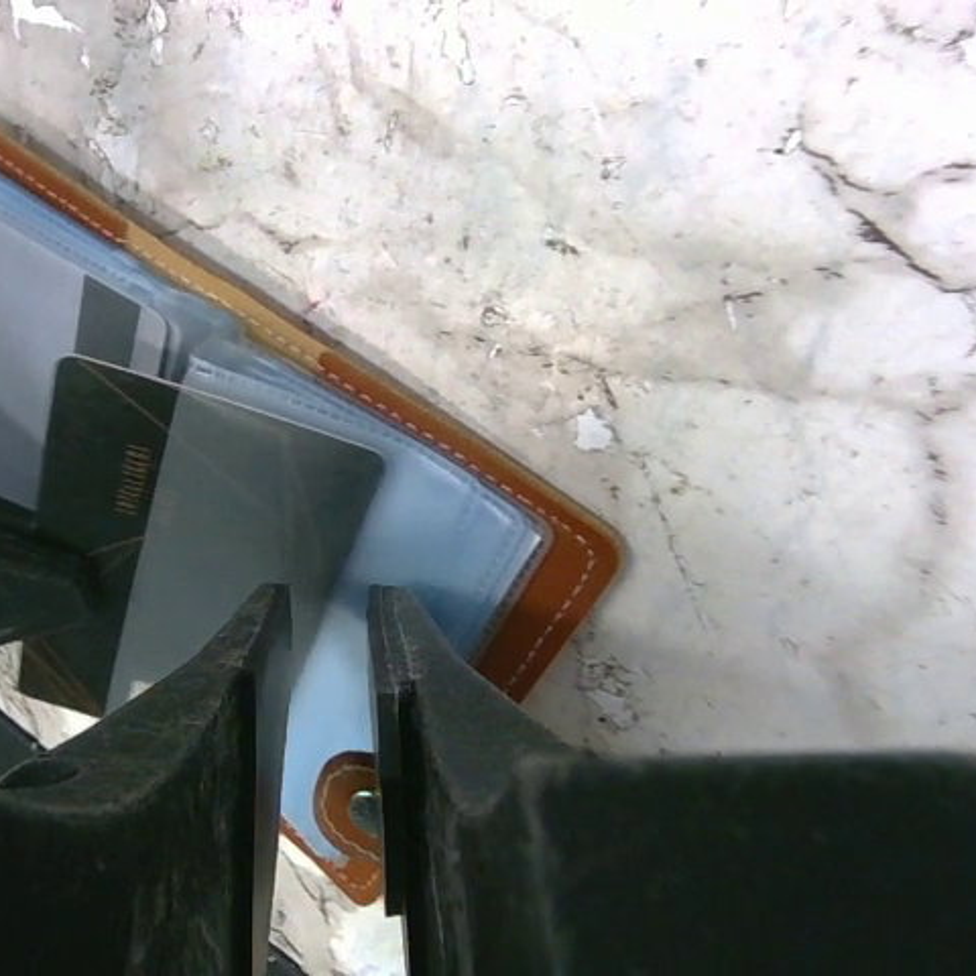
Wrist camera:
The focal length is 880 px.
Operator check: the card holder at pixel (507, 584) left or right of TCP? Right.
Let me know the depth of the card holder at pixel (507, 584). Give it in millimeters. 140 mm.
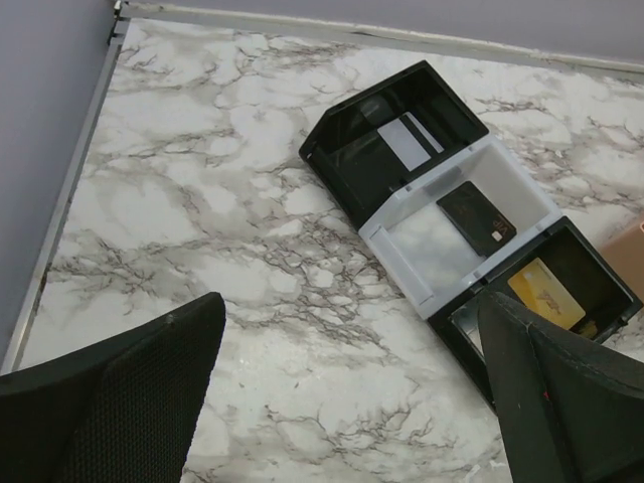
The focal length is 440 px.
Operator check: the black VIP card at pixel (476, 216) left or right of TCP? Right.
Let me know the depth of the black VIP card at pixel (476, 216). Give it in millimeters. 529 mm.
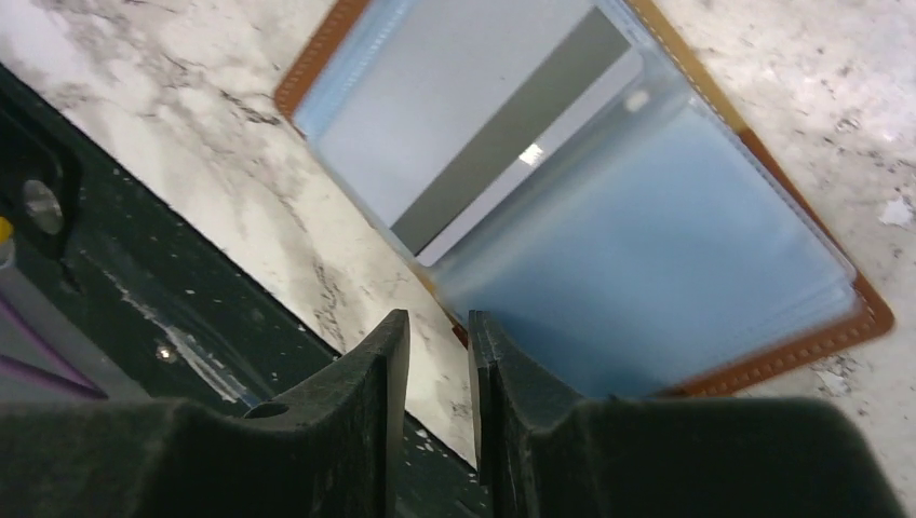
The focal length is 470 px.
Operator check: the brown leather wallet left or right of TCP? Right.
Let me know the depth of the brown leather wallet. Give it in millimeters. 112 mm.
